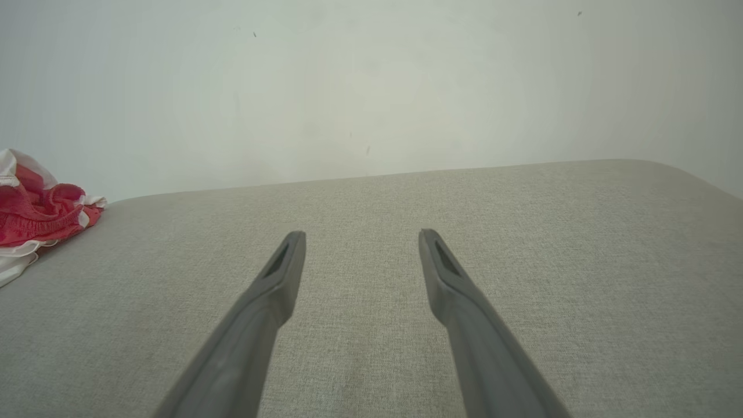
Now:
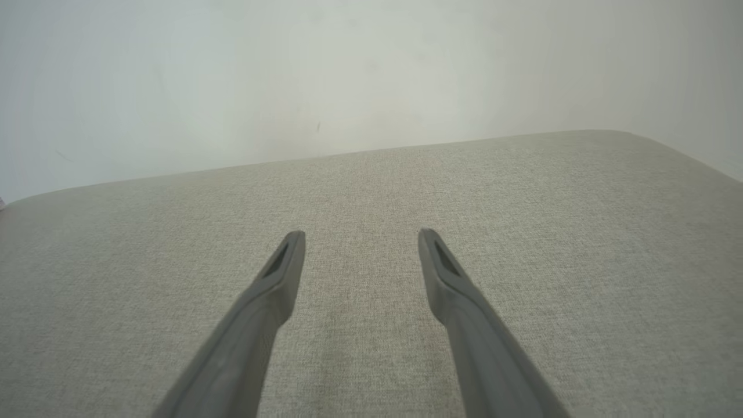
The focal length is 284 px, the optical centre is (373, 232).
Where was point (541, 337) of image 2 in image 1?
[565, 318]
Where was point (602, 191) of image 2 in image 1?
[624, 213]
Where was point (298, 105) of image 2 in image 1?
[354, 131]
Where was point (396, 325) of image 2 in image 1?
hidden
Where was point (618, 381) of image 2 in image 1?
[624, 350]
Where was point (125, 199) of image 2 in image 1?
[220, 204]
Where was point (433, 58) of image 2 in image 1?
[476, 93]
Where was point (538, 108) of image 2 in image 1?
[572, 137]
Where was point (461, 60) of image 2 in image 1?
[501, 95]
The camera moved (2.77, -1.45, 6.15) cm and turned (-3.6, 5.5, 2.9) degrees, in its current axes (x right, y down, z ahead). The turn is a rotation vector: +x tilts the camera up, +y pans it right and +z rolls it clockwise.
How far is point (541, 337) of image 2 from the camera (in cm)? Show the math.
Match in image 1: (565, 318)
Lens distortion: small
Corrected for the turn = (565, 318) rotated by (3.6, -5.5, -2.9) degrees = (528, 286)
Shift in y = 286 - 337 = -51 px
Pixels from centre = 286 - 232 = 54 px
Depth = (focal length * move down - pixels from centre * move ahead) / shift = (284 * (-1.45) - 54 * 6.15) / (-51) = (-411.8 - 332.1) / (-51) = -743.9 / (-51) = 14.6 cm
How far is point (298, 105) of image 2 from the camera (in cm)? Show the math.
Match in image 1: (354, 131)
Lens distortion: small
Corrected for the turn = (354, 131) rotated by (3.6, -5.5, -2.9) degrees = (320, 111)
Shift in x = 320 - 298 = 22 px
Pixels from centre = 320 - 373 = -53 px
Depth = (focal length * move right - pixels from centre * move ahead) / shift = (284 * 2.77 - (-53) * 6.15) / 22 = (786.68 - (-325.95)) / 22 = 1112.63 / 22 = 50.6 cm
